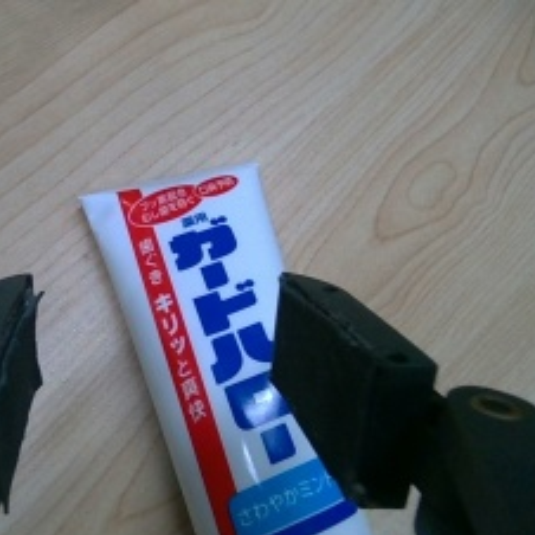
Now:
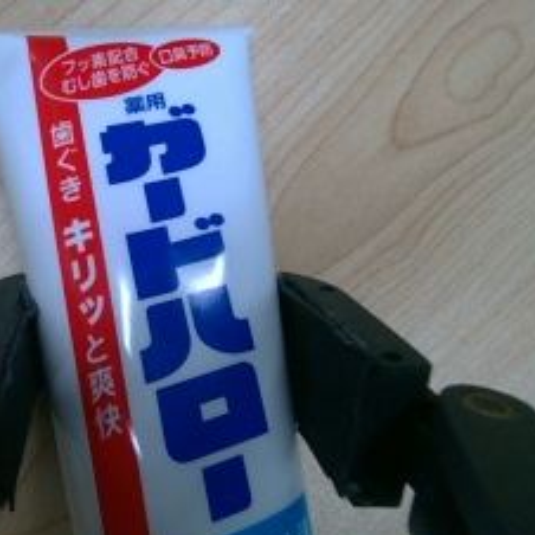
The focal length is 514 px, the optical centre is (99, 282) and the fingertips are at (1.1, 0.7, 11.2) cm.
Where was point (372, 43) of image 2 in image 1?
[354, 174]
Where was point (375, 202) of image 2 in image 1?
[369, 276]
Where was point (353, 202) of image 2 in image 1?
[354, 276]
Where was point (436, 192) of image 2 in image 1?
[412, 268]
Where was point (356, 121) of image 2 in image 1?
[349, 224]
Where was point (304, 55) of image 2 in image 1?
[309, 183]
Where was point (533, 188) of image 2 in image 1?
[482, 264]
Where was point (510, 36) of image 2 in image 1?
[447, 167]
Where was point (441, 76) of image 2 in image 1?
[404, 193]
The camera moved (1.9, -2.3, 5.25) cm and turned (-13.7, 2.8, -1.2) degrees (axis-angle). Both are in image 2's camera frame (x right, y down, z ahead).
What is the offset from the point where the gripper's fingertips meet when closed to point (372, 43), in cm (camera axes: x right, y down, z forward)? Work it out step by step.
In image 1: (354, 174)
Lens distortion: small
Corrected for the turn = (354, 174) rotated by (13.7, -2.8, 1.2) degrees = (346, 46)
Disparity in x = 346 − 372 = -26 px
Pixels from centre = 346 − 99 = 247 px
Depth = (focal length × move right − pixels from centre × move ahead) / disparity = (514 × 1.9 − 247 × 5.25) / (-26) = (976.6 − 1296.75) / (-26) = -320.15 / (-26) = 12.3 cm
Right of the camera = (x − centre x) × depth / focal length = (372 − 99) × 12.3 / 514 = 6.5 cm
Down from the camera = (y − centre y) × depth / focal length = (43 − 282) × 12.3 / 514 = -5.7 cm
Offset = (right, down, depth) − fingertips = (6.5, -5.7, 12.3) − (1.1, 0.7, 11.2) = (5.4, -6.4, 1.1) cm
Between the fingers? no
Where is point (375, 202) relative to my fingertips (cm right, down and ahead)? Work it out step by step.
In image 1: (369, 276)
Lens distortion: small
Corrected for the turn = (369, 276) rotated by (13.7, -2.8, 1.2) degrees = (347, 158)
Disparity in y = 158 − 202 = -44 px
Pixels from centre = 158 − 282 = -124 px
Depth = (focal length × move down − pixels from centre × move ahead) / disparity = (514 × (-2.3) − (-124) × 5.25) / (-44) = (-1182.2 − (-651)) / (-44) = -531.2 / (-44) = 12.1 cm
Right of the camera = (x − centre x) × depth / focal length = (375 − 99) × 12.1 / 514 = 6.5 cm
Down from the camera = (y − centre y) × depth / focal length = (202 − 282) × 12.1 / 514 = -1.9 cm
Offset = (right, down, depth) − fingertips = (6.5, -1.9, 12.1) − (1.1, 0.7, 11.2) = (5.4, -2.6, 0.9) cm
Between the fingers? no
